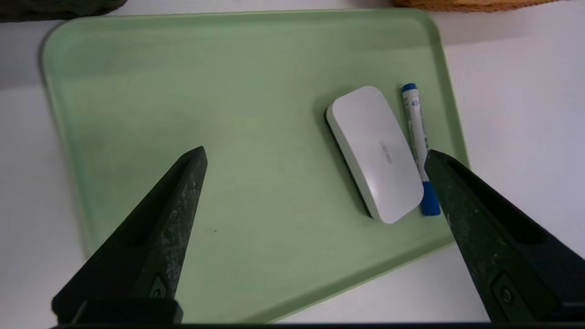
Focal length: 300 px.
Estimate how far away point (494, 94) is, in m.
0.385
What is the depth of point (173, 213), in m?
0.087
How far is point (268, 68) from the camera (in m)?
0.276
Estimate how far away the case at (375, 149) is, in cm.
29.1
